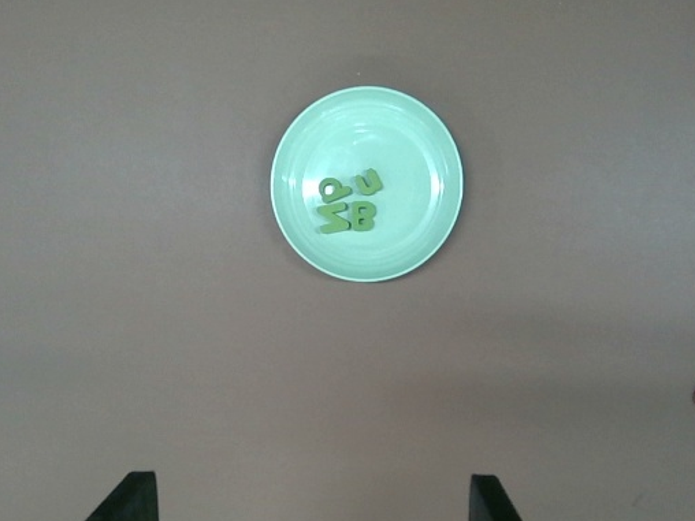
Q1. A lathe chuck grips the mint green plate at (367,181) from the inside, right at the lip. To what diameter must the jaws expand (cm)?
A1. 18.8 cm.

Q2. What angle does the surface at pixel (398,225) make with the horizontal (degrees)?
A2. 2 deg.

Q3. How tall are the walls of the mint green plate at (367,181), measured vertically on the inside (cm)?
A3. 1.9 cm.

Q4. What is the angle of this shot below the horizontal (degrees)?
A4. 86 deg.

